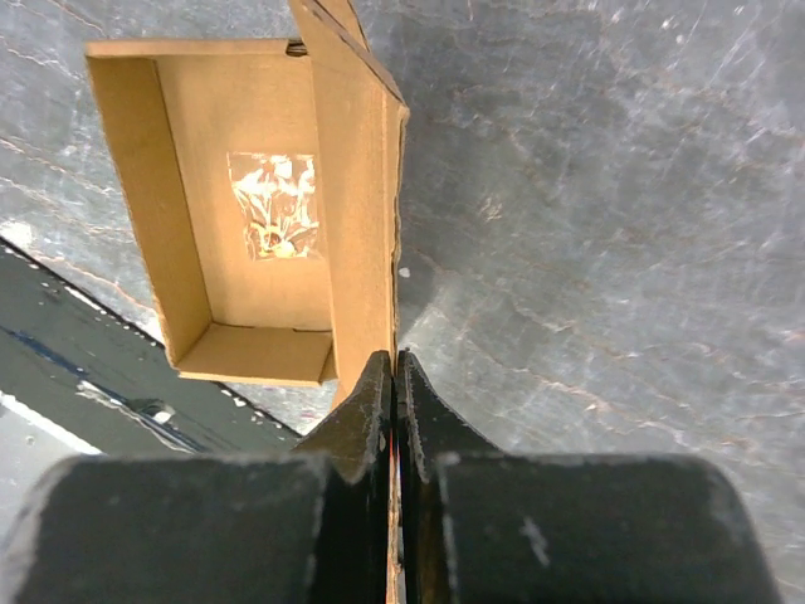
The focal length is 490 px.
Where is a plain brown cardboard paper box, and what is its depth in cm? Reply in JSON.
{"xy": [297, 321], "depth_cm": 33.0}
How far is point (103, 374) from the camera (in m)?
0.364
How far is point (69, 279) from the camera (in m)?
0.340
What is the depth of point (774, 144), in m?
0.266
